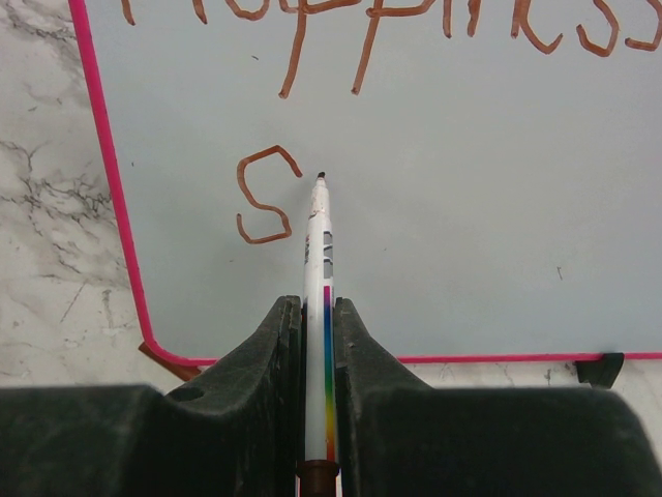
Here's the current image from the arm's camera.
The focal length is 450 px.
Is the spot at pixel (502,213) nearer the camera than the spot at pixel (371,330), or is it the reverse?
the spot at pixel (502,213)

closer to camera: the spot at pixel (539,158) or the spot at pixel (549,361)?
the spot at pixel (539,158)

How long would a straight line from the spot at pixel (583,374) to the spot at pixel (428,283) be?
approximately 0.150 m

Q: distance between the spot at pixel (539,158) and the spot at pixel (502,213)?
approximately 0.032 m

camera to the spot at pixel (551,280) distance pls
approximately 0.256 m

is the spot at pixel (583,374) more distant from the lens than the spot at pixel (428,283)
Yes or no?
yes

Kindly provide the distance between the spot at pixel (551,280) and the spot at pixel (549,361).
approximately 0.092 m

